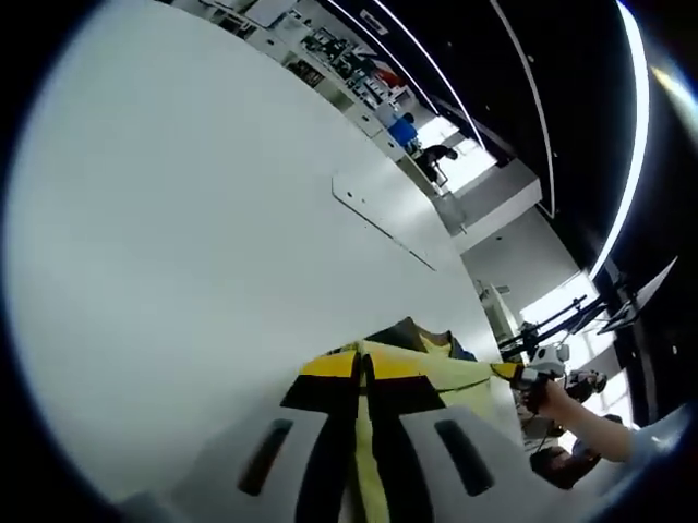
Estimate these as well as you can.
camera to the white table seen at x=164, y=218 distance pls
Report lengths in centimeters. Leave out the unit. 9.4
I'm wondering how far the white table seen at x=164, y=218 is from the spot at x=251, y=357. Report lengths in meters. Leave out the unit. 0.093
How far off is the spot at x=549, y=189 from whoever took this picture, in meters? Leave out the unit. 3.099
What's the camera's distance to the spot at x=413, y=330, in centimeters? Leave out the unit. 23.4
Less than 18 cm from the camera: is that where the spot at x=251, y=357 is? Yes.
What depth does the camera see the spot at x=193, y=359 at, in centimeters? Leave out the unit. 7.6
